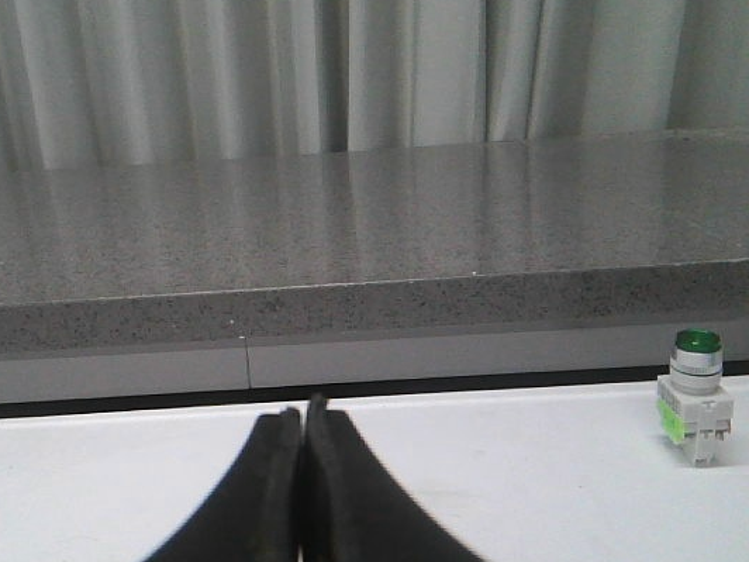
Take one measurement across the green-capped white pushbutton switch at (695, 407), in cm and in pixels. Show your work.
Physical size ≈ 8.4 cm
Edges: (695, 328), (695, 464)
Size in the image = 464 - 328 = 136 px
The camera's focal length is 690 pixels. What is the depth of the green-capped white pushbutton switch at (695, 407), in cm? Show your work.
Distance from the camera = focal length * physical size / size in the image = 690 * 8.4 / 136 = 42.6 cm
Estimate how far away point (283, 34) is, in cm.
108.6
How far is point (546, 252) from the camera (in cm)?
54.0
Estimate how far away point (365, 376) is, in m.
0.54
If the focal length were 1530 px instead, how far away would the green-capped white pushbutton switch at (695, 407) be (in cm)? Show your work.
Distance from the camera = focal length * physical size / size in the image = 1530 * 8.4 / 136 = 94.5 cm
